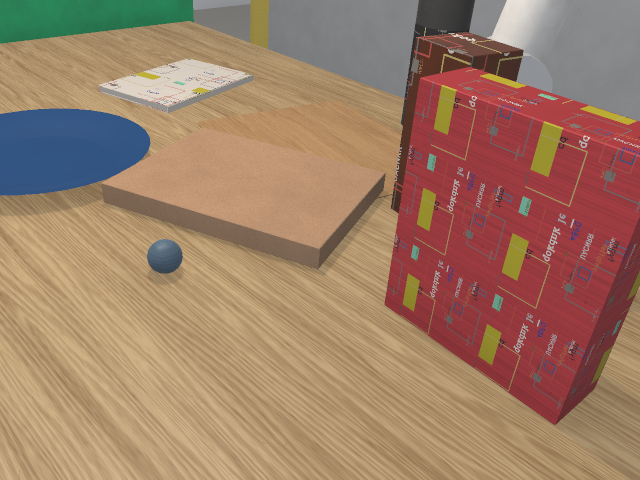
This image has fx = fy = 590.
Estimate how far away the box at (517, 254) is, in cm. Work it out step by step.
Physical span ≈ 21.6 cm
Edge pixels: (497, 384), (543, 91)
Span in the image = √((543 − 497)² + (384 − 91)²) = 297 px
Depth = focal length × physical span / span in the image = 590 × 21.6 / 297 = 42.9 cm
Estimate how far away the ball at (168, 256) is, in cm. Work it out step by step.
Physical span ≈ 3.0 cm
Edge pixels: (147, 256), (182, 256)
Span in the image = 182 − 147 = 35 px
Depth = focal length × physical span / span in the image = 590 × 3.0 / 35 = 50.6 cm
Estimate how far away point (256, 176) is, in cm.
67.0
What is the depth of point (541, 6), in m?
0.640
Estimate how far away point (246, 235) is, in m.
0.582
